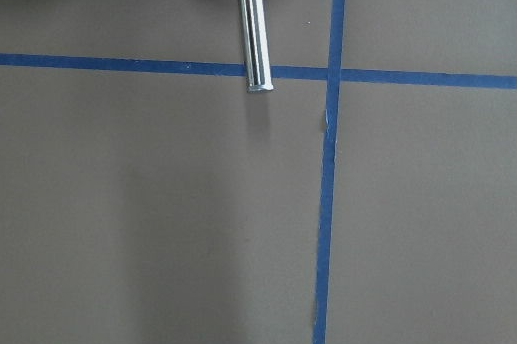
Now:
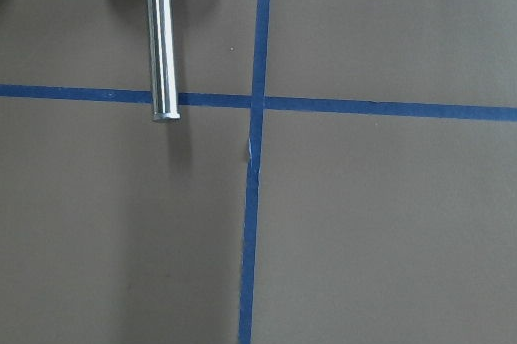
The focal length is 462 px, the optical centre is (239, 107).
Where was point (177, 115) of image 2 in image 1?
[271, 87]
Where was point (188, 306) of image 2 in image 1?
[267, 268]
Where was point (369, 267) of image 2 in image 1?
[440, 229]
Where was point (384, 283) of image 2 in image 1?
[454, 244]
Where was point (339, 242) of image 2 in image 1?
[412, 207]
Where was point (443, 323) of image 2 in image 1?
[507, 279]
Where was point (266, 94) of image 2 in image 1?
[342, 66]
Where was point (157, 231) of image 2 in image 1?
[236, 198]
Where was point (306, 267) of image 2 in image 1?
[380, 230]
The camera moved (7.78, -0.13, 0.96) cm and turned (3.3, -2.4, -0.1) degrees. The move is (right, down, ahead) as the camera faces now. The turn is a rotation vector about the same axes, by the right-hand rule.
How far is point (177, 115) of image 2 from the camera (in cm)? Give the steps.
Match in image 1: (271, 87)
Lens distortion: small
With the camera's turn undone = (271, 87) rotated by (-3.3, 2.4, 0.1) degrees = (290, 114)
Shift in x = 290 - 177 = 113 px
Pixels from centre = 290 - 239 = 51 px
Depth = (focal length · move right - pixels from centre · move ahead) / shift = (462 · 7.78 - 51 · 0.96) / 113 = (3594.36 - 48.96) / 113 = 3545.4 / 113 = 31.4 cm
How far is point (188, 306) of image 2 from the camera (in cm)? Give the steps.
Match in image 1: (267, 268)
Lens distortion: small
With the camera's turn undone = (267, 268) rotated by (-3.3, 2.4, 0.1) degrees = (287, 299)
Shift in x = 287 - 188 = 99 px
Pixels from centre = 287 - 239 = 48 px
Depth = (focal length · move right - pixels from centre · move ahead) / shift = (462 · 7.78 - 48 · 0.96) / 99 = (3594.36 - 46.08) / 99 = 3548.28 / 99 = 35.8 cm
